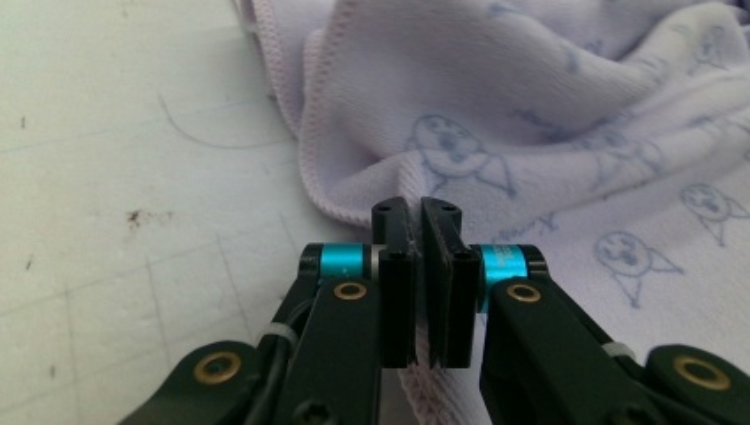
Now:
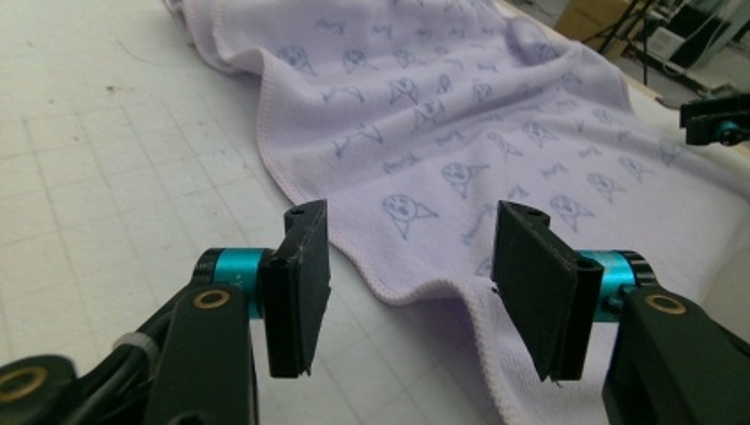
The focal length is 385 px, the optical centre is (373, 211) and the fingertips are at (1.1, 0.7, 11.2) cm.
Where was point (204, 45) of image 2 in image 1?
[290, 102]
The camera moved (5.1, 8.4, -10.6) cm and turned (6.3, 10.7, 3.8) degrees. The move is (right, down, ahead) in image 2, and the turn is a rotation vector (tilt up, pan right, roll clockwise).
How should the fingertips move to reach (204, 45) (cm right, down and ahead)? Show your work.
Match in image 1: (290, 102)
Lens distortion: small
With the camera's turn undone = (290, 102) rotated by (-6.3, -10.7, -3.8) degrees = (208, 150)
Shift in y = 150 - 45 = 105 px
Pixels from centre = 150 - 211 = -61 px
Depth = (focal length * move down - pixels from centre * move ahead) / shift = (385 * 8.4 - (-61) * (-10.6)) / 105 = (3234 - 646.6) / 105 = 2587.4 / 105 = 24.6 cm
Right of the camera = (x - centre x) * depth / focal length = (204 - 373) * 24.6 / 385 = -10.8 cm
Down from the camera = (y - centre y) * depth / focal length = (45 - 211) * 24.6 / 385 = -10.6 cm
From the fingertips = (right, down, depth) - fingertips = (-10.8, -10.6, 24.6) - (1.1, 0.7, 11.2) = (-11.9, -11.3, 13.4) cm
Between the fingers? no
